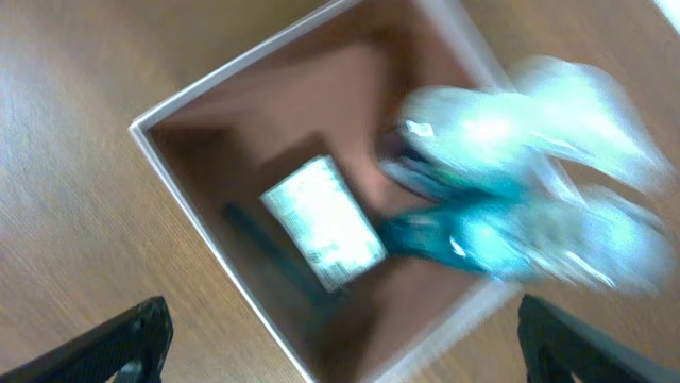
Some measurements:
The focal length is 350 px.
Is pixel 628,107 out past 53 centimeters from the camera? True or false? False
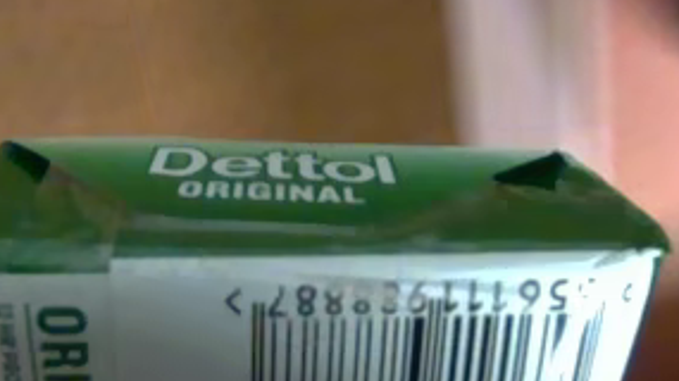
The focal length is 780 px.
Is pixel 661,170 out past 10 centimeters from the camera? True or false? True
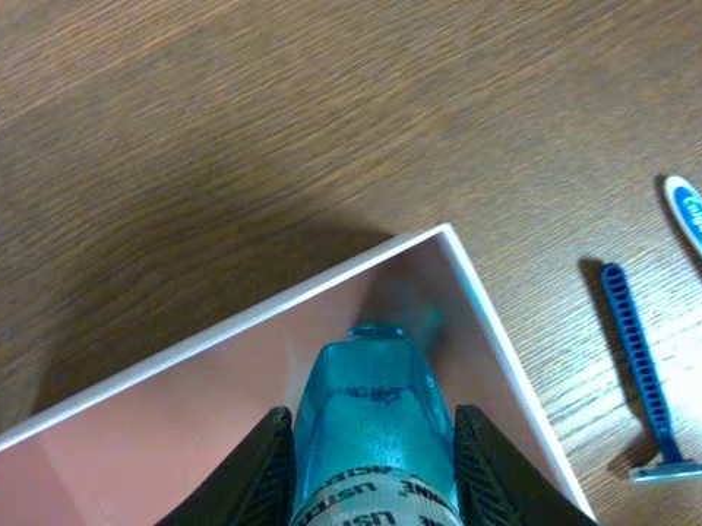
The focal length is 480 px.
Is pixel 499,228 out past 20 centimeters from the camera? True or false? True
